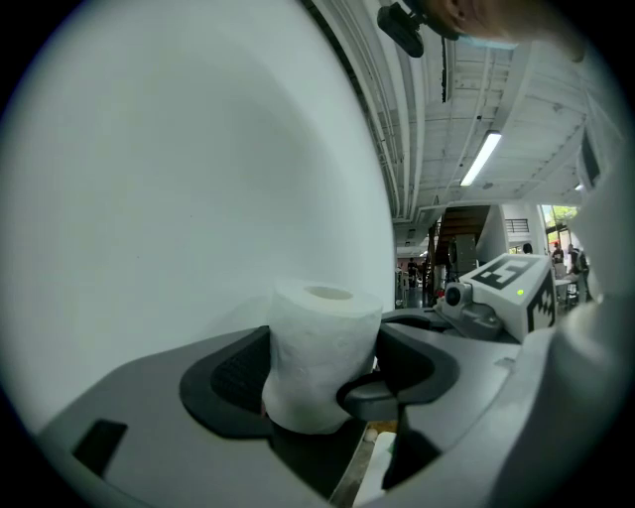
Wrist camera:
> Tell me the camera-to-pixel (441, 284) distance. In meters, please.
3.28
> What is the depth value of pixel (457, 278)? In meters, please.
2.46
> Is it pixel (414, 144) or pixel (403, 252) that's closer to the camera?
pixel (414, 144)
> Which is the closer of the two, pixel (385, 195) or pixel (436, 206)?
pixel (385, 195)
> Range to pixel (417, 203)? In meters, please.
2.92
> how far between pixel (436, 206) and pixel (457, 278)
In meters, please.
1.58
